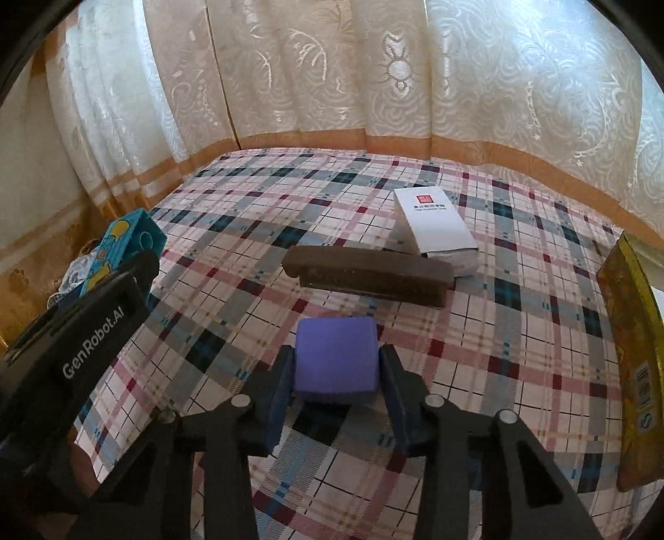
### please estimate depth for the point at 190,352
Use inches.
5.6 inches.

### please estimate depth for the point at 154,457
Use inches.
1.9 inches.

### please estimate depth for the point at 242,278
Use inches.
7.0 inches.

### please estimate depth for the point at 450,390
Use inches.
4.4 inches.

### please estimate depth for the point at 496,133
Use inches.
8.8 inches.

